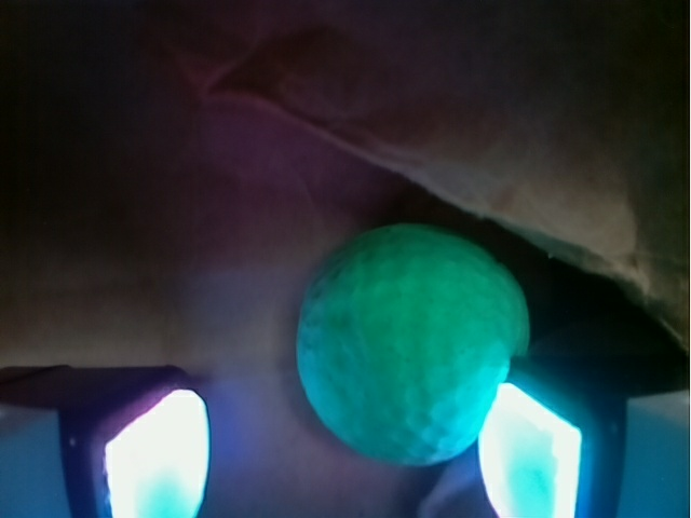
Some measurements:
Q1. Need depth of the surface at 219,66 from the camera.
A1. 3.5 in

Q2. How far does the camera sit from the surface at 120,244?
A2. 3.6 in

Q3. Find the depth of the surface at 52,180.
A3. 3.5 in

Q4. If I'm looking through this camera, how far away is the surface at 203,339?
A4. 3.6 in

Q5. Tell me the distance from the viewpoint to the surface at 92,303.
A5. 3.6 in

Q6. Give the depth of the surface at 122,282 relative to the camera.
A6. 3.6 in

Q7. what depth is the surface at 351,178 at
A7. 3.5 in

